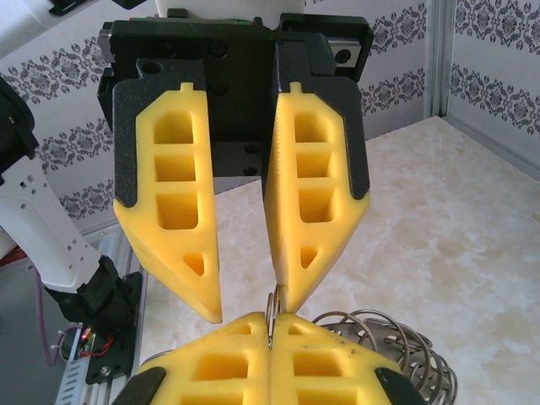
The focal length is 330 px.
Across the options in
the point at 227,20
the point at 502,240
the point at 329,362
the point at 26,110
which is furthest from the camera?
the point at 502,240

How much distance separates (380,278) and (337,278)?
0.210 ft

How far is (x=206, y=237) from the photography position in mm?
88

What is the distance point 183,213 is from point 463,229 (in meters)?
0.538

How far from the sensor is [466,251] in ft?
1.609

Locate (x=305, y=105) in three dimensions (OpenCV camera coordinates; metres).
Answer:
(0.011, -0.031, 0.102)

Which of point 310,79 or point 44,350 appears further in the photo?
point 44,350

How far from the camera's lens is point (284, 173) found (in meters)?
0.096

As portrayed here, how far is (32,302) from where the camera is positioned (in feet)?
2.178

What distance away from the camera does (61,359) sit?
54.2 centimetres

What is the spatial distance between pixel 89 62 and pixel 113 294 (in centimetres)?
42.1

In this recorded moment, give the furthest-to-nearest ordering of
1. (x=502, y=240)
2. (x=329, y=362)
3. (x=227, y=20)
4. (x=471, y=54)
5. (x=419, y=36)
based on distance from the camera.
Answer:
(x=419, y=36)
(x=471, y=54)
(x=502, y=240)
(x=227, y=20)
(x=329, y=362)

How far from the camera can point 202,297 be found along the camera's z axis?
84 millimetres

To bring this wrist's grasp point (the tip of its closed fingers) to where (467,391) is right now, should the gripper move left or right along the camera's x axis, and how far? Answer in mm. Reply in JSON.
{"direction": "right", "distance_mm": 216}

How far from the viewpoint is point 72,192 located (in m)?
0.750

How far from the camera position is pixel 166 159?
0.303ft

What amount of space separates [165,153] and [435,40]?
796 millimetres

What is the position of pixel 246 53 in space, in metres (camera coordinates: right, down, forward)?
(-0.008, -0.052, 0.112)

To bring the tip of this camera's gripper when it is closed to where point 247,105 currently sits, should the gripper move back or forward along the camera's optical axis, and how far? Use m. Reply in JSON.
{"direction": "forward", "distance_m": 0.036}

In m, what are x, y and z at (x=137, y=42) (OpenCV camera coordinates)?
(-0.043, -0.052, 0.106)

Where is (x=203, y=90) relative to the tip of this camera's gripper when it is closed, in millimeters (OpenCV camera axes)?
(-21, -70, 7)

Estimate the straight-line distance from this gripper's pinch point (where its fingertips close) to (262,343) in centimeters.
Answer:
2.1

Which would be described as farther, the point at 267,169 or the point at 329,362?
the point at 267,169

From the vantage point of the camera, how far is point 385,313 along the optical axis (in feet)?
1.488

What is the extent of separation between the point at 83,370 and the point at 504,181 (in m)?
0.761

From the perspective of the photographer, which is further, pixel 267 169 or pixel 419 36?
pixel 419 36

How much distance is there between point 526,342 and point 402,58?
1.953ft
